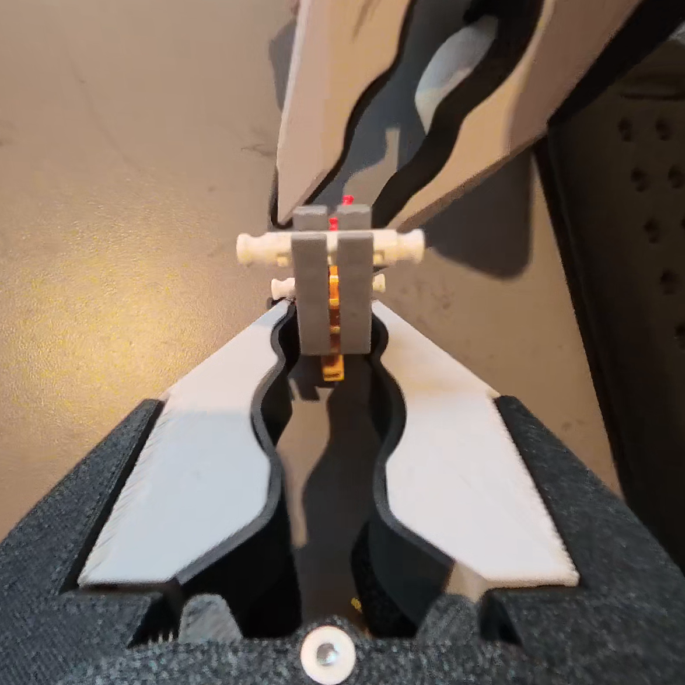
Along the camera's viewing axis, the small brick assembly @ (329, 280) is 9 centimetres out.
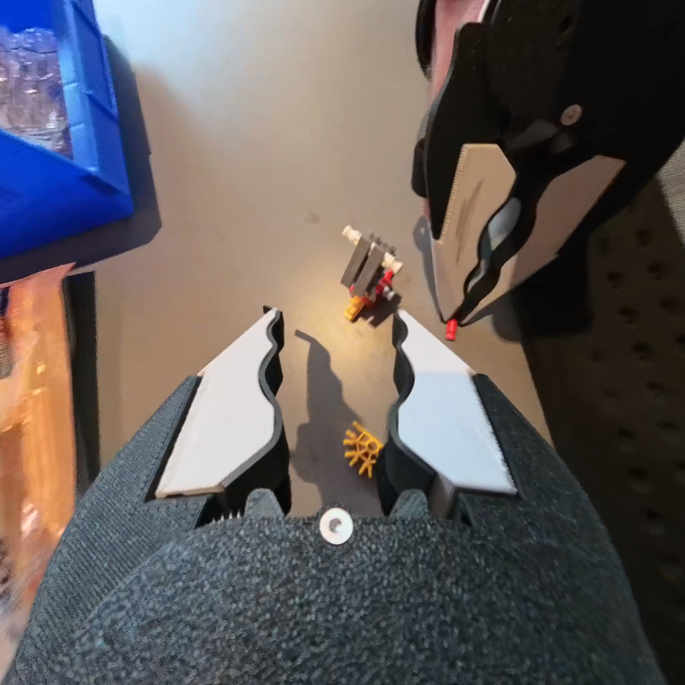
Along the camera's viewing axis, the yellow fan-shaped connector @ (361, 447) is 19 centimetres out.
